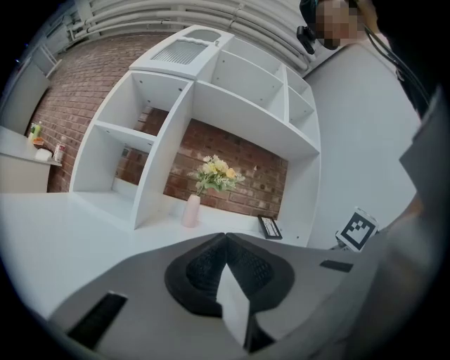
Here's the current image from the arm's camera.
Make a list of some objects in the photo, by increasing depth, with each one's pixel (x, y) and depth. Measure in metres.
- pink vase: [189, 219], 0.365 m
- yellow flower bouquet: [215, 173], 0.386 m
- black picture frame: [266, 232], 0.475 m

